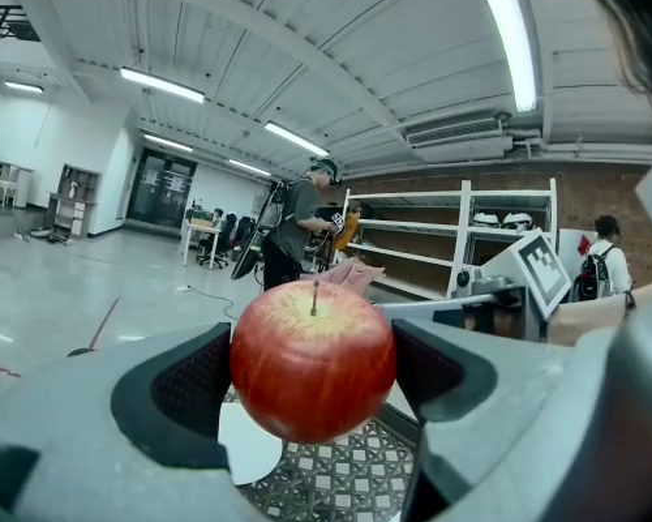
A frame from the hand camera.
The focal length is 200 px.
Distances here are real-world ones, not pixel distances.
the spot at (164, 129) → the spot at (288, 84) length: 4.00 m
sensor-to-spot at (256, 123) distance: 3.07 m
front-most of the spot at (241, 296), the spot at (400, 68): the spot at (400, 68)
